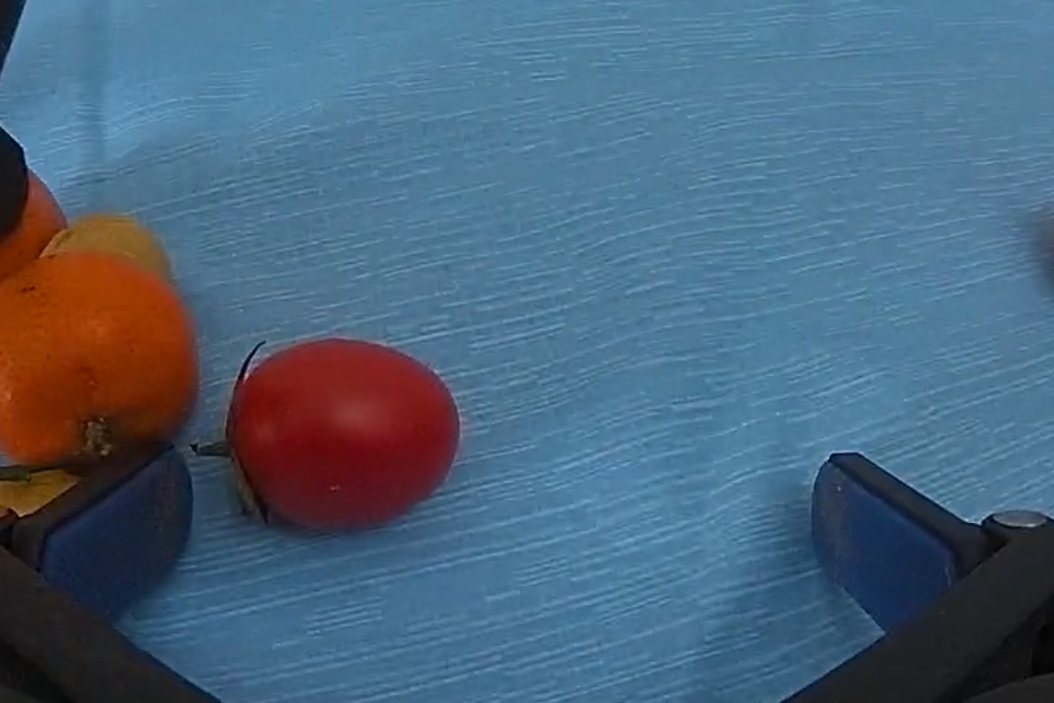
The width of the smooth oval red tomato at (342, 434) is 32 mm.
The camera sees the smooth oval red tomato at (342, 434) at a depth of 130 mm.
